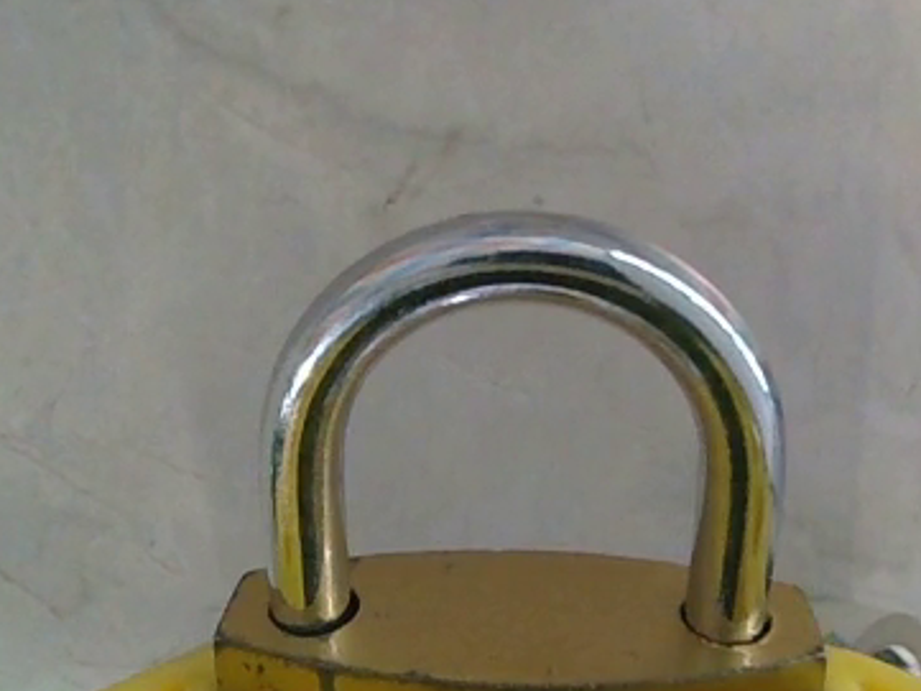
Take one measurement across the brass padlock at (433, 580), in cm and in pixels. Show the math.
True size ≈ 4.5 cm
Edges: (243, 580), (771, 580)
Apparent size = 771 − 243 = 528 px
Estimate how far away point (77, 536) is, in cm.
23.6
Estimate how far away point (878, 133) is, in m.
0.465
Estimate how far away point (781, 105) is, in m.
0.413
